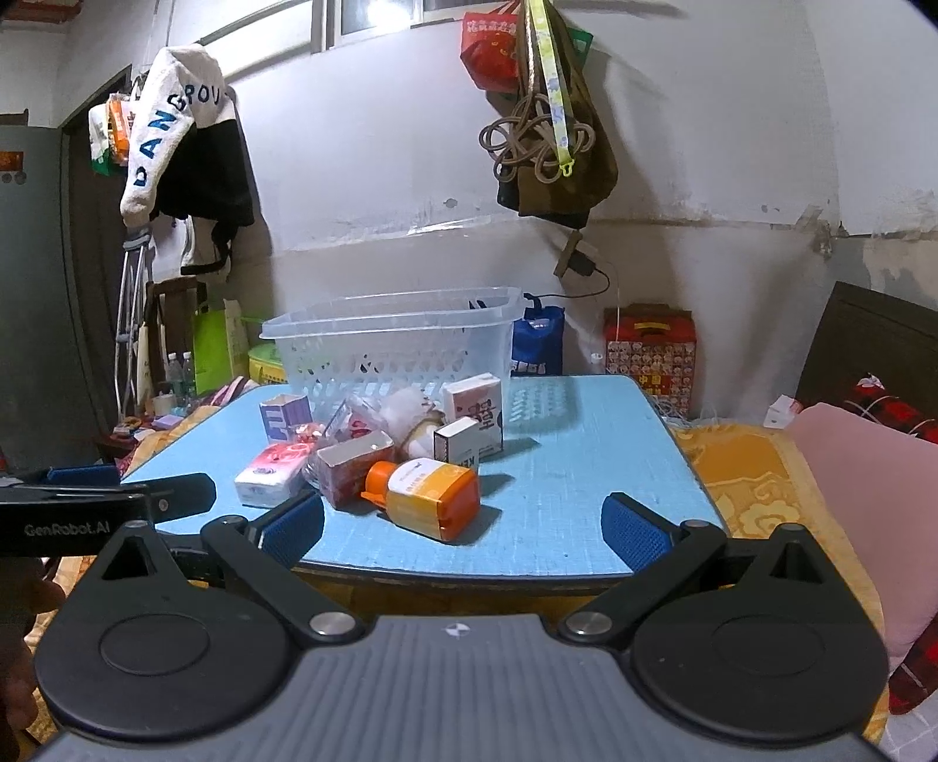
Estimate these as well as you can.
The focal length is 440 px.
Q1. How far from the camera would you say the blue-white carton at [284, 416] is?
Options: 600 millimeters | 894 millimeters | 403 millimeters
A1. 403 millimeters

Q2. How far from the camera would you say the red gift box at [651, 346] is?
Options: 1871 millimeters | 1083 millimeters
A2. 1083 millimeters

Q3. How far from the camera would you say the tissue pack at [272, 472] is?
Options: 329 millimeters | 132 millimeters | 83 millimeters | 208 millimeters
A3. 329 millimeters

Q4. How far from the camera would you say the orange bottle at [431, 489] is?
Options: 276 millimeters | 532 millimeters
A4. 276 millimeters

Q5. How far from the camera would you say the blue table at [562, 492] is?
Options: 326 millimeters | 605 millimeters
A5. 326 millimeters

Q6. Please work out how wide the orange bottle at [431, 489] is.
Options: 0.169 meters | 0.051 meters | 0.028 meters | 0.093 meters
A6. 0.051 meters

